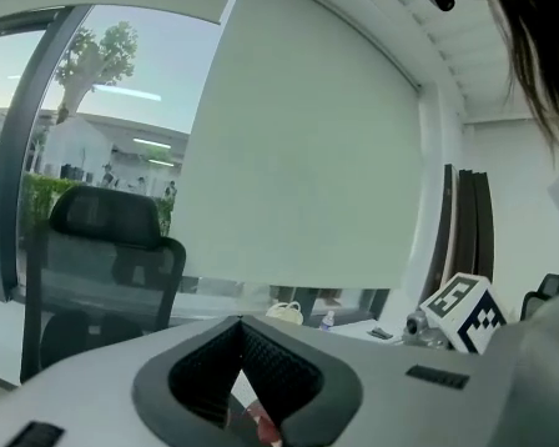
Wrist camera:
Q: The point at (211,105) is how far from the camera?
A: Roughly 67.1 centimetres
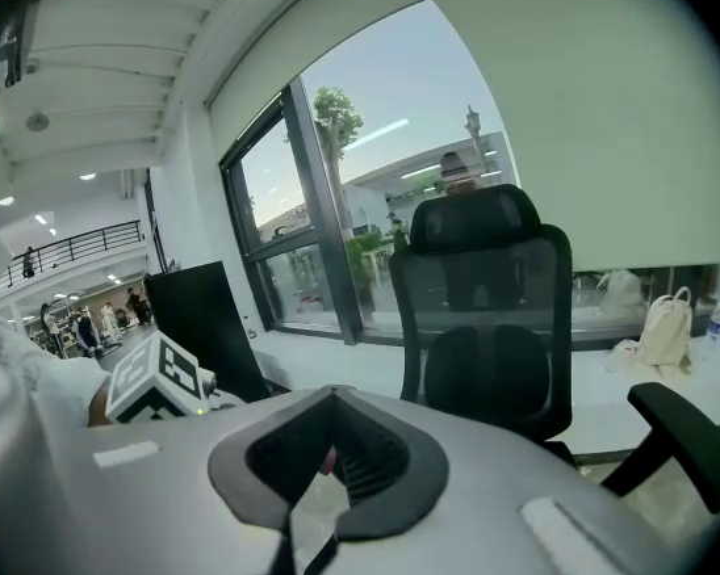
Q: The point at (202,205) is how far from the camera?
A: Roughly 124.2 centimetres
